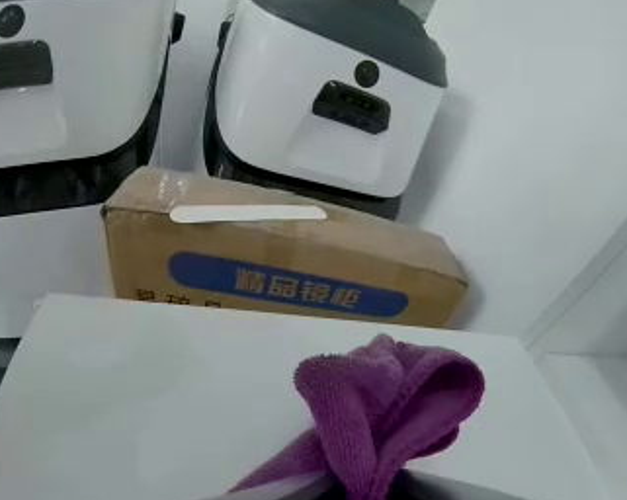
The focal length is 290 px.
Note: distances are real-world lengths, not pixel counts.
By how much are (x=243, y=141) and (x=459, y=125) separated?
1.905 ft

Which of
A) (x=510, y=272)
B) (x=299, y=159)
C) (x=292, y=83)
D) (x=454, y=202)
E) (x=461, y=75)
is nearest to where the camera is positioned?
(x=510, y=272)

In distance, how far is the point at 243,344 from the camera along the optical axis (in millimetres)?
153

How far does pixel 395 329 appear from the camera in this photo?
0.633 feet

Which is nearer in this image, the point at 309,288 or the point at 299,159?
the point at 309,288

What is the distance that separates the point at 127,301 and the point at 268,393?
0.310 ft

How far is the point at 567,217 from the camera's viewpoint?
1.341ft

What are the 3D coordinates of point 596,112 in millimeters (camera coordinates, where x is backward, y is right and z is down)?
(-378, 471, -281)

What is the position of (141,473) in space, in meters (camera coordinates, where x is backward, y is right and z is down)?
(-0.090, -0.073, 0.081)

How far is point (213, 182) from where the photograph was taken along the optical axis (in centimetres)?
49.8

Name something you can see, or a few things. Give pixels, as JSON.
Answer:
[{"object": "blue band", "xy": [266, 291]}]

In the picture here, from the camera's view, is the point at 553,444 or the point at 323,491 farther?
the point at 553,444

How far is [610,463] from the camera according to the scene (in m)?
0.113

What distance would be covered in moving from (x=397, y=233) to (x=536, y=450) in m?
0.451

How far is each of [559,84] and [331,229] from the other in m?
0.556

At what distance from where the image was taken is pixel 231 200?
0.465 meters

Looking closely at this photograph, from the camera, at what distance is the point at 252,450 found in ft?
0.356

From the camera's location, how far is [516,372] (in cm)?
18.5
